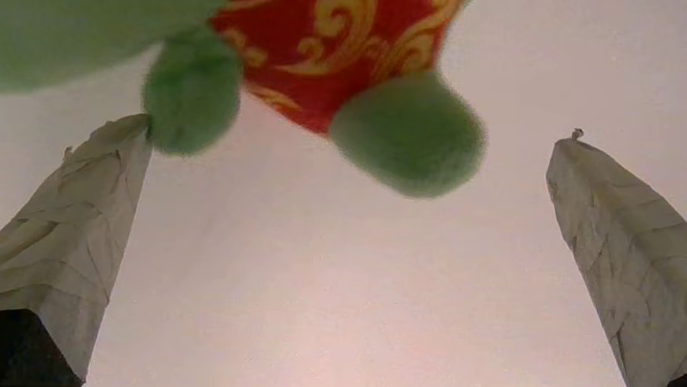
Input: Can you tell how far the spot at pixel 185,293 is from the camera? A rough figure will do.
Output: Around 0.21 m.
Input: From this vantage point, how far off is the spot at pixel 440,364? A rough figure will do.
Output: It's about 0.28 m away.
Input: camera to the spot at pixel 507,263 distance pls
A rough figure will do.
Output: Maybe 0.29 m.
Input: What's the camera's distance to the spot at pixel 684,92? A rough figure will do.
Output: Roughly 0.34 m from the viewpoint.
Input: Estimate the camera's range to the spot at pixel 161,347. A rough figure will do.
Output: Close to 0.21 m.
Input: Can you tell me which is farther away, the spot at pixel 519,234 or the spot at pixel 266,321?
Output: The spot at pixel 519,234 is further.
